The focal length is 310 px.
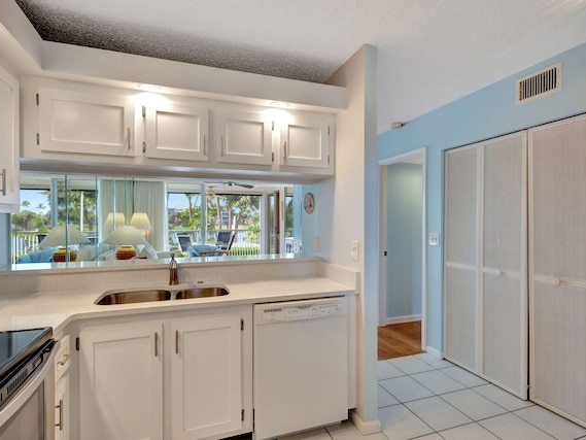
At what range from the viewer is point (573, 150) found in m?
2.07

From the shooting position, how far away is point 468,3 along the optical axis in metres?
1.66

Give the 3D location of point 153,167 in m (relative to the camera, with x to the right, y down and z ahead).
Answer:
(-0.92, -0.35, 2.00)

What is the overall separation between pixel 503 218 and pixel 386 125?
168 cm

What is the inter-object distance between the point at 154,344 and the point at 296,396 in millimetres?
920

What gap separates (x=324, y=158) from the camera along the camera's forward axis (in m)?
2.36

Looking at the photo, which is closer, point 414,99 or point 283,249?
point 414,99

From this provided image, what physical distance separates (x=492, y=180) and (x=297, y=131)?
1.71 meters

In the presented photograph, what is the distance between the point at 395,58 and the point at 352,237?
1329 millimetres

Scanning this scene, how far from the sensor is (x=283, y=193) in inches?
267

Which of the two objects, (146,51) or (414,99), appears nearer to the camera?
(146,51)

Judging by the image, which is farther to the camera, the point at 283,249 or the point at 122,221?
the point at 283,249

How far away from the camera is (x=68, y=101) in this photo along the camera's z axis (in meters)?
1.77

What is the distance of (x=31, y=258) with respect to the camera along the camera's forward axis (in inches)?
158

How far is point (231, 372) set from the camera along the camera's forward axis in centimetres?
180

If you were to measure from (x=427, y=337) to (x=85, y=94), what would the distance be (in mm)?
3590

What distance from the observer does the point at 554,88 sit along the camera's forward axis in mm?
2159

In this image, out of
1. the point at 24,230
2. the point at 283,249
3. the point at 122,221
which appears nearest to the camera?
the point at 24,230

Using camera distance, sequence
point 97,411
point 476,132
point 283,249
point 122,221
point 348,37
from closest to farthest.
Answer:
point 97,411 → point 348,37 → point 476,132 → point 122,221 → point 283,249

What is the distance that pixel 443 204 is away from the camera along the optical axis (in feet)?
10.0

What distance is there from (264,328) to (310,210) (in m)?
1.28

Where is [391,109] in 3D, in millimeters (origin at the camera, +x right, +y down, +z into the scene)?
(1009, -1127, 3151)

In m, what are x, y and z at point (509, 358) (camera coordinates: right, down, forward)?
(1.72, 1.10, 2.47)
